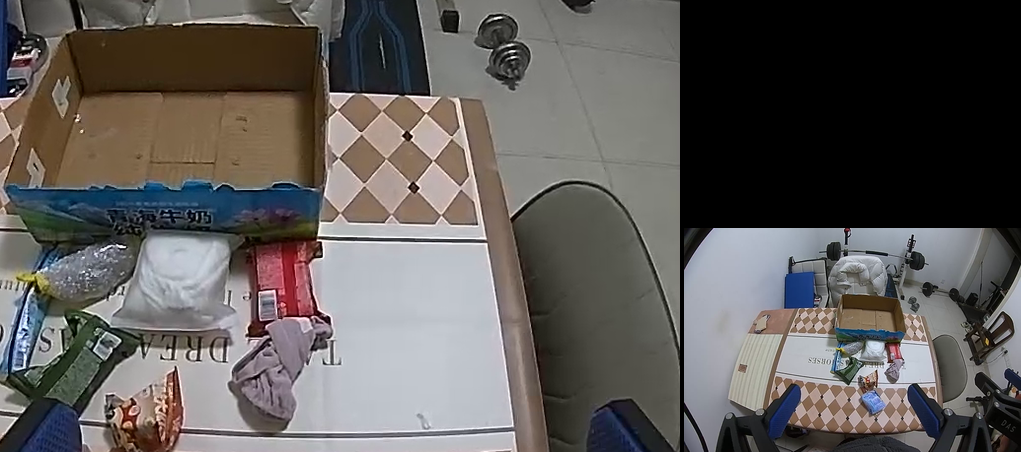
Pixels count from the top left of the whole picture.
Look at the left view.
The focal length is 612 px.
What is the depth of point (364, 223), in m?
0.67
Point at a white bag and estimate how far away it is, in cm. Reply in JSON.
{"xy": [185, 285], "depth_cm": 55.3}
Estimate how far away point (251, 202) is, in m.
0.56
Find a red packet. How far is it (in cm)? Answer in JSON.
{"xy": [284, 285], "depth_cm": 59.8}
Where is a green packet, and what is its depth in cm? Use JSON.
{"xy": [72, 355], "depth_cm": 55.0}
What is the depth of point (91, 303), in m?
0.59
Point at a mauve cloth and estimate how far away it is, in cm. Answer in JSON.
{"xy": [274, 369], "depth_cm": 55.6}
